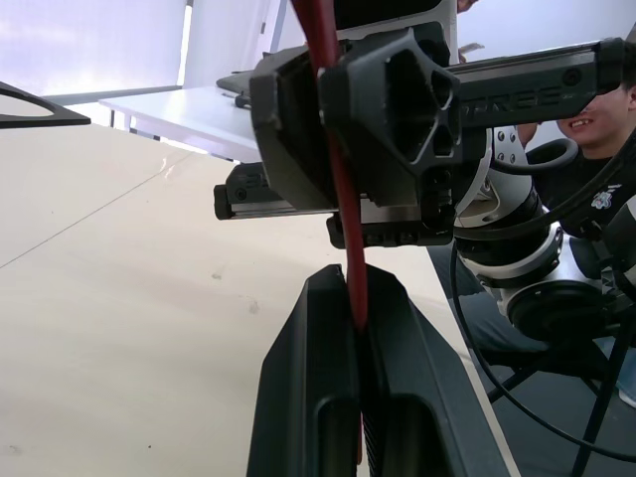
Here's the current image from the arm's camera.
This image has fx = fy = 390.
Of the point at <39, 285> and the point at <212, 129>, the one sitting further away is the point at <212, 129>.
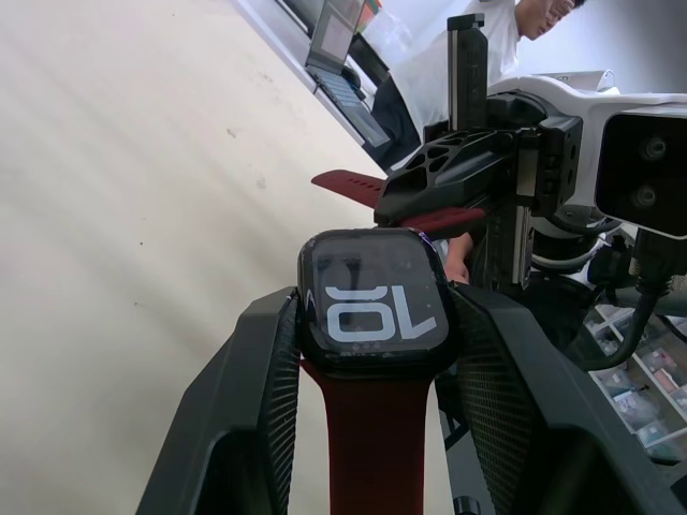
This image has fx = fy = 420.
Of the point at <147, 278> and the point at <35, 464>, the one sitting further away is the point at <147, 278>.
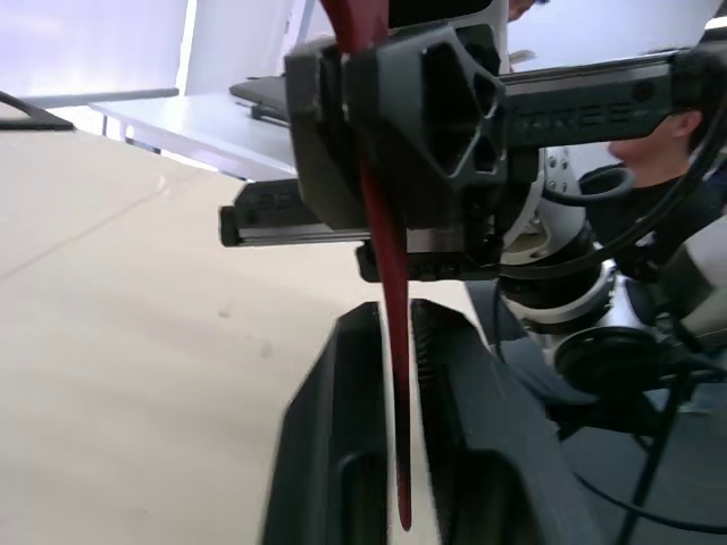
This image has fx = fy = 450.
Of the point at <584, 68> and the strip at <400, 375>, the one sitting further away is the point at <584, 68>.
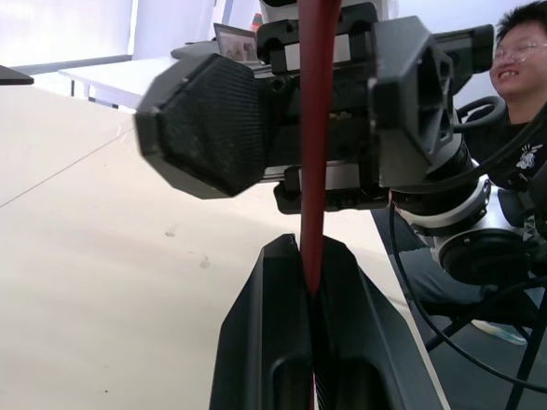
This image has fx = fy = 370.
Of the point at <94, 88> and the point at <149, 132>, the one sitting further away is the point at <94, 88>.
